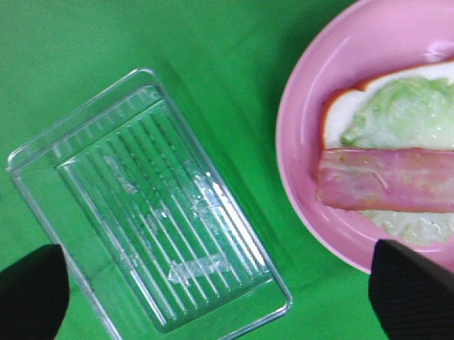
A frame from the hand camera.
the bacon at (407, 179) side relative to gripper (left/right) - right
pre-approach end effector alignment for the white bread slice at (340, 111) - right 3.5 in and up 0.6 in
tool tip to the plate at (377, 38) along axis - 7.2 in
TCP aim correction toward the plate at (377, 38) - right 4.5 in and up 2.4 in
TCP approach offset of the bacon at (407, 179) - 5.6 in
